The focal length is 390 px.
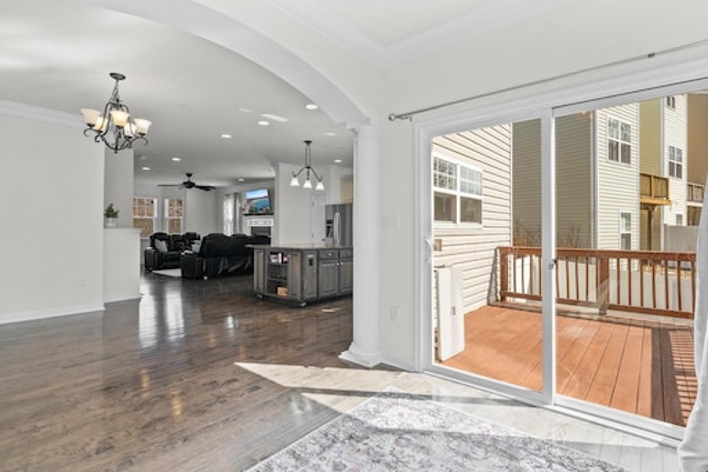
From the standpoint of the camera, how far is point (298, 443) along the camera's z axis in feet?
7.21

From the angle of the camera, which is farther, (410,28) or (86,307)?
(86,307)

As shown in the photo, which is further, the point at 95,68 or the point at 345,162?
the point at 345,162

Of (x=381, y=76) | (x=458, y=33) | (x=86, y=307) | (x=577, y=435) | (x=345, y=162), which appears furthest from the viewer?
(x=345, y=162)

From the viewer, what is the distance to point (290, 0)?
103 inches

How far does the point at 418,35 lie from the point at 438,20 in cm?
23

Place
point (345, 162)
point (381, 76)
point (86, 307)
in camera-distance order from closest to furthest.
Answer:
point (381, 76)
point (86, 307)
point (345, 162)

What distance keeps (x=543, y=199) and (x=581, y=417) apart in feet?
4.61

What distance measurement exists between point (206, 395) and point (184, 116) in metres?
4.11

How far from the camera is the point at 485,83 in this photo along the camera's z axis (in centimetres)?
285

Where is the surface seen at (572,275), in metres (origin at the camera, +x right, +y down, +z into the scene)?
(1.47, 0.26, 2.66)

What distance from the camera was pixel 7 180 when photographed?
16.2 feet

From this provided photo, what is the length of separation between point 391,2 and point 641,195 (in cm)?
207

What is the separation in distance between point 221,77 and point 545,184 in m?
3.29

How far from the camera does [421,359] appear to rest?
3.30 metres

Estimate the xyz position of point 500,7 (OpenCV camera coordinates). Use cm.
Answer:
(102, -159, 269)

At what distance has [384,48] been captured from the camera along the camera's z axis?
11.0 feet

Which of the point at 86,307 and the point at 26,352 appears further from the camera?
the point at 86,307

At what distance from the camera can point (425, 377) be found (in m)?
3.18

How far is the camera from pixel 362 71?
3316 mm

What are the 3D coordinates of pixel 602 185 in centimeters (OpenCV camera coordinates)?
(161, -33, 254)

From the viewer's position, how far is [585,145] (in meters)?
2.59

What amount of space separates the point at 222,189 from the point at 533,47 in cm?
1290
